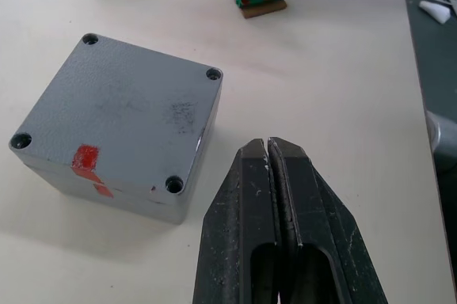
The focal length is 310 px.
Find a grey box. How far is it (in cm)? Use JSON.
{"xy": [113, 134], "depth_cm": 13.6}
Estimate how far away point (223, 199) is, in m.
0.071
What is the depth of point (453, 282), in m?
0.187
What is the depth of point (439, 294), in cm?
18.0
